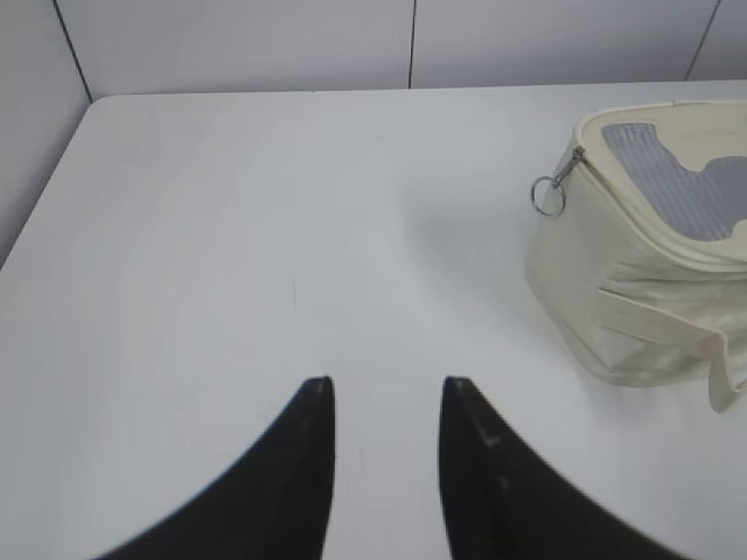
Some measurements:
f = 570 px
- the bag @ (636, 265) lateral side relative to the gripper: right
- remaining stroke from fingertips to the bag (centimeters): 21.9
